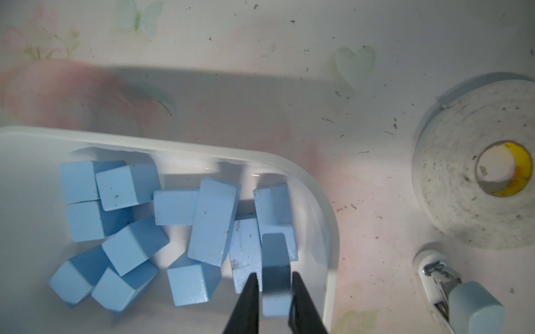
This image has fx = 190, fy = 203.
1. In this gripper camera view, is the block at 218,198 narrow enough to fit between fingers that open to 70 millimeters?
yes
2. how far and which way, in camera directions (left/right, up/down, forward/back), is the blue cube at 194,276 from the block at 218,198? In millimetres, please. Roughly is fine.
left 21 millimeters, down 59 millimeters, forward 6 millimeters
